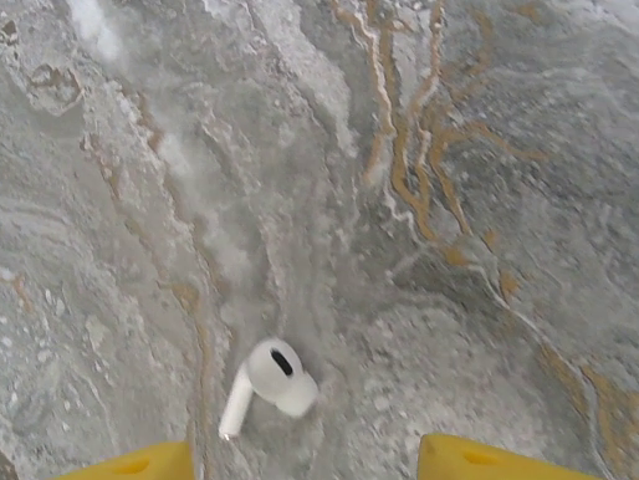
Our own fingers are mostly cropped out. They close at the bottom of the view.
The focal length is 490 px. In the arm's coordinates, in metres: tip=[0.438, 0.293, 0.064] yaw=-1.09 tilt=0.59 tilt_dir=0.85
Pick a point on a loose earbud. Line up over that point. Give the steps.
Loose earbud: at (271, 378)
Spot straight below the gripper: (341, 419)
Offset right in the image: about -0.016 m
Offset up in the image: about 0.012 m
Image right, in the arm's axes = (cos(yaw), sin(yaw)) = (cos(-1.09), sin(-1.09)) = (0.462, -0.887)
Image up, in the arm's axes = (-sin(yaw), cos(yaw)) = (0.887, 0.462)
Move = offset right * image right + offset up * image up = -0.016 * (0.462, -0.887) + 0.012 * (0.887, 0.462) = (0.003, 0.020) m
Target = tip + move = (0.438, 0.293) + (0.003, 0.020) = (0.441, 0.313) m
Length of the move = sqrt(0.003^2 + 0.020^2) = 0.02022 m
Lined up before the move (within 0.02 m)? 0.02022 >= 0.02, so no
